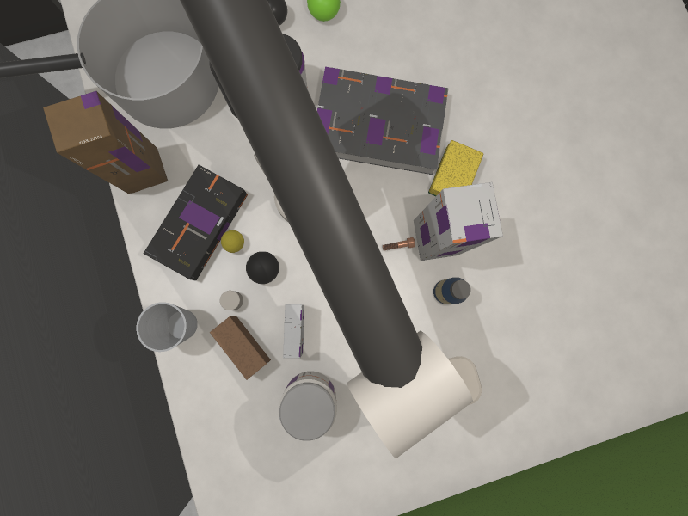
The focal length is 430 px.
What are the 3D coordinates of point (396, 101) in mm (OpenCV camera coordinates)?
(96, -286, 783)

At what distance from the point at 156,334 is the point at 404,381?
49.7cm

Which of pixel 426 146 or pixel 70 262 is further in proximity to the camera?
pixel 70 262

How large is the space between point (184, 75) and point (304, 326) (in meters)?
0.518

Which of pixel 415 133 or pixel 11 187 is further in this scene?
pixel 11 187

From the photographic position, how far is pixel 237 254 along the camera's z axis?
30.40 inches

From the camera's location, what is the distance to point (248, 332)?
0.746 m

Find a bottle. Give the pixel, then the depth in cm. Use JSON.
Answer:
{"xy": [451, 291], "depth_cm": 68.4}

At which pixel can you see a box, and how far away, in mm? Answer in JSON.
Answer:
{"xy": [196, 223], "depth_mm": 738}

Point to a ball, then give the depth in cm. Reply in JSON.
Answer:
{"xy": [262, 267], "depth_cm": 71.5}

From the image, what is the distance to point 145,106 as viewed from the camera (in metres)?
0.703

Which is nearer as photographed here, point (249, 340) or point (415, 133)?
point (249, 340)

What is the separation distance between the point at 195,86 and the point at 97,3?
0.651 feet

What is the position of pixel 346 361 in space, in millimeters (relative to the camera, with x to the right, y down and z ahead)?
(4, 182, 756)

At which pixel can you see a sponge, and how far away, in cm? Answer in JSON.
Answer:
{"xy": [456, 168], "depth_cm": 76.9}

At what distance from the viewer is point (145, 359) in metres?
1.197

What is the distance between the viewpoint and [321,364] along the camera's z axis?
0.754 m

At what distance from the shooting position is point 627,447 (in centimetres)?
71.1

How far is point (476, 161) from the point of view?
2.531 feet

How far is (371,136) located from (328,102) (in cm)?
9.8

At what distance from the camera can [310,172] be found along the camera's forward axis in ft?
1.058
